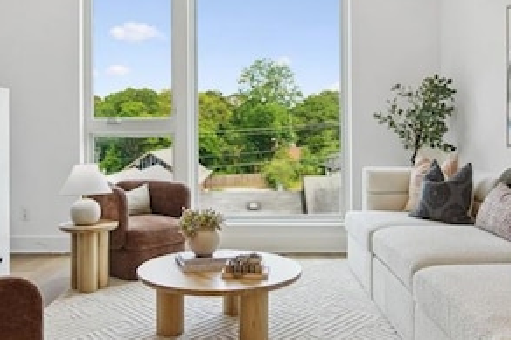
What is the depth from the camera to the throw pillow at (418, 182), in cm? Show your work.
Edge pixels: (425, 155), (406, 211)
Physical span across the view ≈ 42.8 cm
Span in pixels = √((425 − 406)² + (211 − 155)²) = 59 px
Focal length ≈ 580 px
Distance = focal length × physical span ÷ span in pixels = 580 × 42.8 ÷ 59 = 420.7 cm
